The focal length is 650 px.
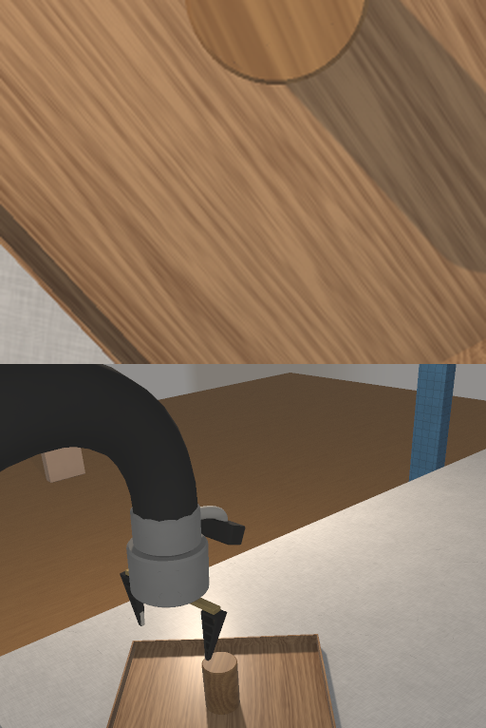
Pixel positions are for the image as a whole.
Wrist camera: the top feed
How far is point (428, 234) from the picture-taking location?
0.838 feet

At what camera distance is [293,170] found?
0.250m

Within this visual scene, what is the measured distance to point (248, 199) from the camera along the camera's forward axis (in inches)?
10.06

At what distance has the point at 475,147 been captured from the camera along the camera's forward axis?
0.796 ft

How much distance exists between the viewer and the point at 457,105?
0.238 m

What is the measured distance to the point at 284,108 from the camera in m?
0.242

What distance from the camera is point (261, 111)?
0.243 m

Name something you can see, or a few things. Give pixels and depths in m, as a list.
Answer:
- tray (373,186): 0.250 m
